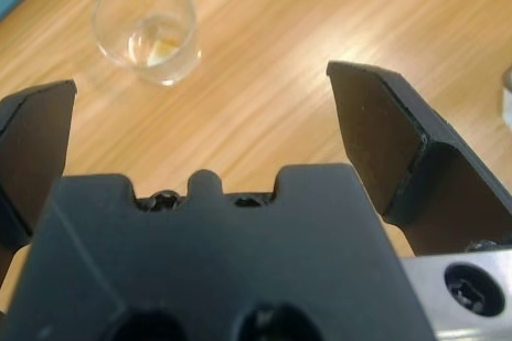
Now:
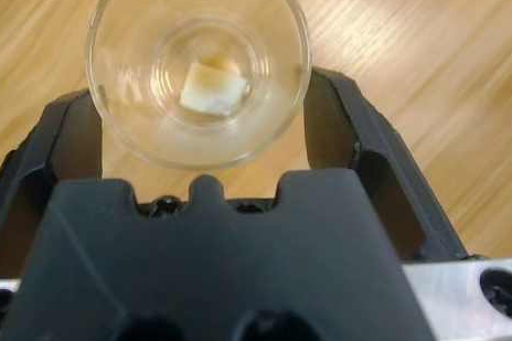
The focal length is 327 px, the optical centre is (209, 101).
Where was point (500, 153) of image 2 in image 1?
hidden
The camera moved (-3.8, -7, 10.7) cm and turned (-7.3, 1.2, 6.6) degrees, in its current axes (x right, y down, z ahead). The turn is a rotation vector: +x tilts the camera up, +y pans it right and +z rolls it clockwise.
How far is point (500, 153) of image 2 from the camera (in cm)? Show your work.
Match in image 1: hidden, so can't triangulate
Estimated depth ≈ 17.8 cm
